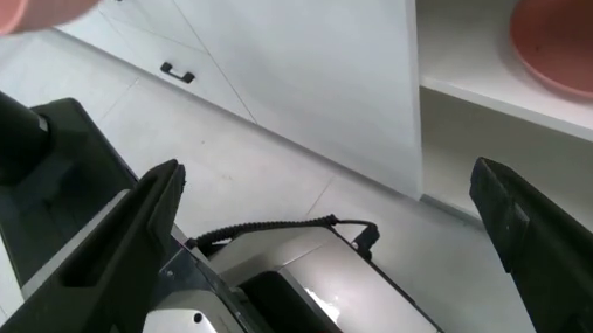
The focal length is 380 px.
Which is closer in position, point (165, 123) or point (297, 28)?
point (297, 28)

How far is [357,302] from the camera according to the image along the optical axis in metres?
0.516

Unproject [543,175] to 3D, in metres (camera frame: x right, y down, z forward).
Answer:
(0.360, 0.014, 0.554)

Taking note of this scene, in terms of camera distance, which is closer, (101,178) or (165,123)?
(101,178)

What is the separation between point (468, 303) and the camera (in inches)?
24.66

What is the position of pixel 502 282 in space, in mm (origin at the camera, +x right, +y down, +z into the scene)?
(339, 191, 621)

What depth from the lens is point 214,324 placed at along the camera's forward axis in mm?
280

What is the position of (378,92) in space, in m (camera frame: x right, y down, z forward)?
(0.091, -0.081, 0.429)

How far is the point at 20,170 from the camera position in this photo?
41.8cm

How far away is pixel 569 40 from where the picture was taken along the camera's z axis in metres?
0.336

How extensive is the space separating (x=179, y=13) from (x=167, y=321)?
1.446ft

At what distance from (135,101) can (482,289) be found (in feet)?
3.287

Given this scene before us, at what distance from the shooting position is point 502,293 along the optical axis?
0.614 meters

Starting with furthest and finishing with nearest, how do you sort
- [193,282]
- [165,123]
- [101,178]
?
1. [165,123]
2. [101,178]
3. [193,282]

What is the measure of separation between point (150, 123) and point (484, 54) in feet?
2.970

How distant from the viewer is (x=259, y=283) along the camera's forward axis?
1.876ft

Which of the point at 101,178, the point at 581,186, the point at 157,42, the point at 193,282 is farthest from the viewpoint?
the point at 157,42

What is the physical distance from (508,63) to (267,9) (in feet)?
0.812

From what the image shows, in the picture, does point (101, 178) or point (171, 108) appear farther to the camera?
point (171, 108)

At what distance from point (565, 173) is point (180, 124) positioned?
0.848 meters

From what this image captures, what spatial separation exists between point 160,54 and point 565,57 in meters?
0.720

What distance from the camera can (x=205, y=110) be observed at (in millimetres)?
1012

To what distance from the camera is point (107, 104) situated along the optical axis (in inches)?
45.92
